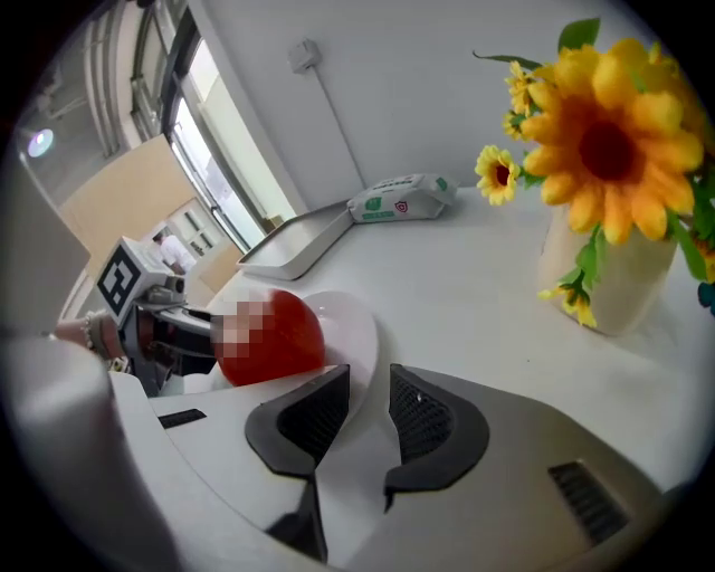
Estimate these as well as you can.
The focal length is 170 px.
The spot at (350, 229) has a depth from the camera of 12.9 in.
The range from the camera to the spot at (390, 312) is 5.9 in.
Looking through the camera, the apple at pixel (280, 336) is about 3.4 in away.
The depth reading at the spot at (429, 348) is 4.4 in.
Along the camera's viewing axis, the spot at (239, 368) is 3.7 in out.
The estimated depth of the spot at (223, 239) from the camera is 45.8 in.
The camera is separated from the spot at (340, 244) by 11.6 in.
